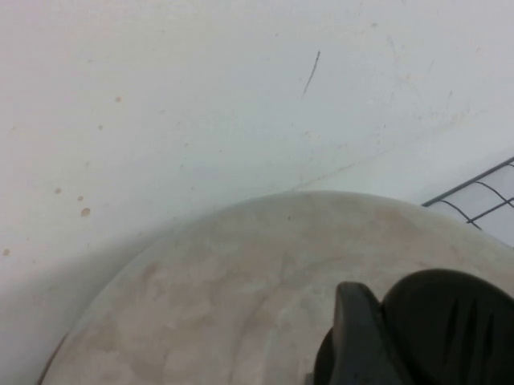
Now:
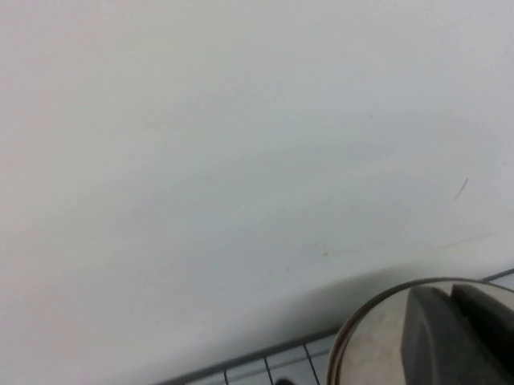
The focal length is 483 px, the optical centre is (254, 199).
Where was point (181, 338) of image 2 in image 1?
out of view
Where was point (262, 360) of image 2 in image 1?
out of view
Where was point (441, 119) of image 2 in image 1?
out of view
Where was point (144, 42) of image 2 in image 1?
out of view
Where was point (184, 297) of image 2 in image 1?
out of view
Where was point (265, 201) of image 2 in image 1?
out of view
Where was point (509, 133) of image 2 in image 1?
out of view
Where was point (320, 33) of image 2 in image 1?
out of view
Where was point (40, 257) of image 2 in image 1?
out of view
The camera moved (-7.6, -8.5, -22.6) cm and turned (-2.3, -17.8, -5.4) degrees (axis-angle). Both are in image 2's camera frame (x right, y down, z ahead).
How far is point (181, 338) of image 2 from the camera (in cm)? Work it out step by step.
Match in image 1: out of view, so can't triangulate
Depth by eye ≈ 51.1 cm
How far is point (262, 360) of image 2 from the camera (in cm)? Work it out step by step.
Match in image 1: out of view, so can't triangulate
Depth by eye ≈ 56.4 cm
